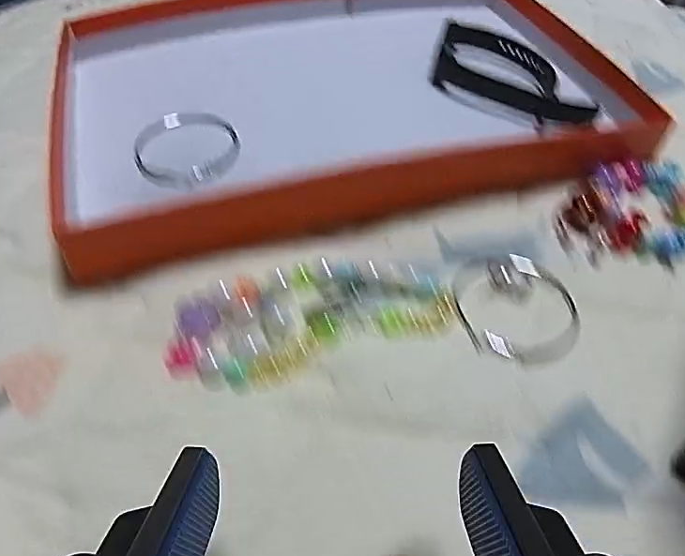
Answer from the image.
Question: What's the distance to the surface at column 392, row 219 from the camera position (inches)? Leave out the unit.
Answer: 9.5

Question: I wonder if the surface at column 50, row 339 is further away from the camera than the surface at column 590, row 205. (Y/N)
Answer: N

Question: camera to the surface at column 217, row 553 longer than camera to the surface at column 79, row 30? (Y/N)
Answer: N

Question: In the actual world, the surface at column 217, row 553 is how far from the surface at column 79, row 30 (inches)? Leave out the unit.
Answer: 11.8

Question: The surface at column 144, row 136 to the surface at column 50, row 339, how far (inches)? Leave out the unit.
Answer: 4.7

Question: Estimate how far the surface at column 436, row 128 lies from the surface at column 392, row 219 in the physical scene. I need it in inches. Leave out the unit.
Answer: 2.7

